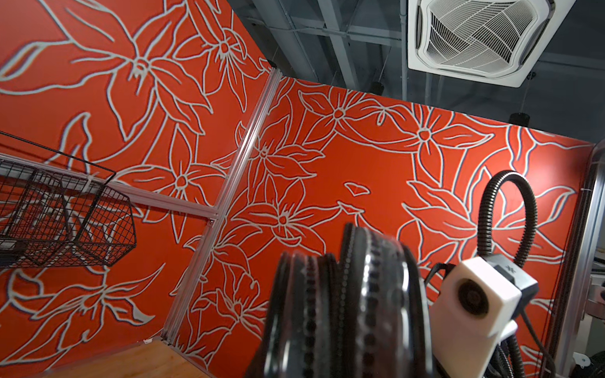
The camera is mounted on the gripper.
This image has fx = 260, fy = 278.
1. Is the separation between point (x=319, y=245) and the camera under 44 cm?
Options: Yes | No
No
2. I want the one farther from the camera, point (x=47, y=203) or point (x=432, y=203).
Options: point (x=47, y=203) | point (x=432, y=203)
point (x=432, y=203)
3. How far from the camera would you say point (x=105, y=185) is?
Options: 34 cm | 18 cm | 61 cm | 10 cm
61 cm
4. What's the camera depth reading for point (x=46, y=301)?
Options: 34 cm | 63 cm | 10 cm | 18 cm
63 cm
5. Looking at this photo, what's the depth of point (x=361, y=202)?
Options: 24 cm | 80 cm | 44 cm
80 cm
